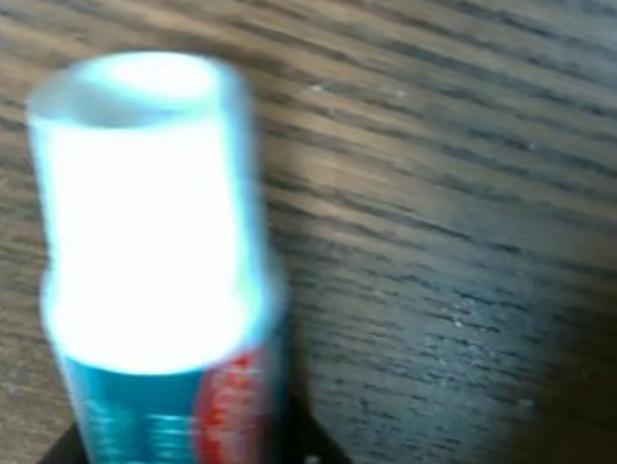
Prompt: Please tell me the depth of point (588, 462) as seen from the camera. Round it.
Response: 0.11 m

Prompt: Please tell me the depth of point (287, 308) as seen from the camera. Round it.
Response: 0.09 m

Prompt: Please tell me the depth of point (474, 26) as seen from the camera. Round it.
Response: 0.07 m

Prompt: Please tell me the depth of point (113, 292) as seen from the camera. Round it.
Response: 0.07 m

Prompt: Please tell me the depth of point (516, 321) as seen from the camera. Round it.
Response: 0.09 m

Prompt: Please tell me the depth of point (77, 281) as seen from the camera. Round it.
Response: 0.07 m

